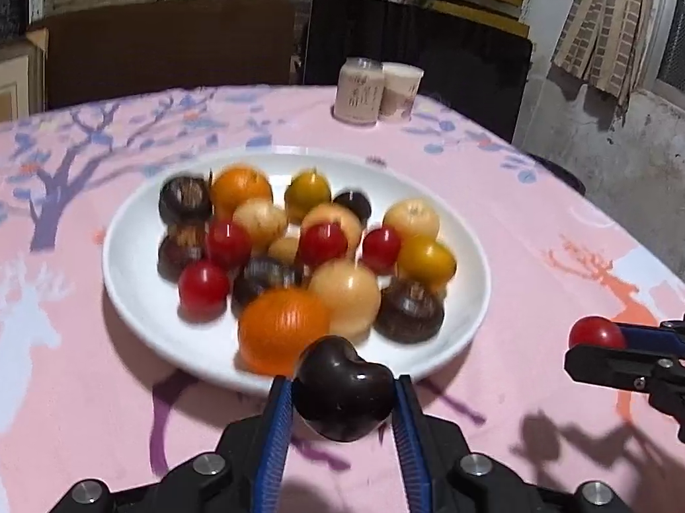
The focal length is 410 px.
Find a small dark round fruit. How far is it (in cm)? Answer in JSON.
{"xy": [410, 313], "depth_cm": 22.8}
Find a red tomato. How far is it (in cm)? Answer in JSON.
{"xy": [201, 284], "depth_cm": 21.5}
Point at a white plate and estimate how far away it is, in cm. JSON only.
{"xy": [146, 302], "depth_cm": 21.9}
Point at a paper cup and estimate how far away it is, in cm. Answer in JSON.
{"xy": [403, 78], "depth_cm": 53.4}
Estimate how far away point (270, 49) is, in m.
1.185
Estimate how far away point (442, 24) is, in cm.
124.1
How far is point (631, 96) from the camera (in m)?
1.137
